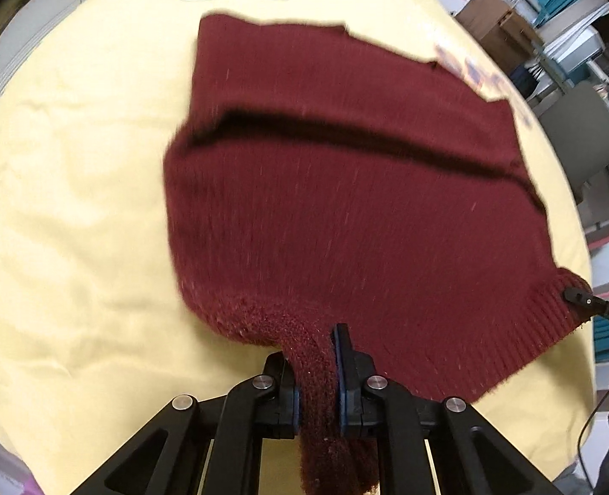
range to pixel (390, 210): 19.6 cm
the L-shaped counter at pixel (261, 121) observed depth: Not in frame
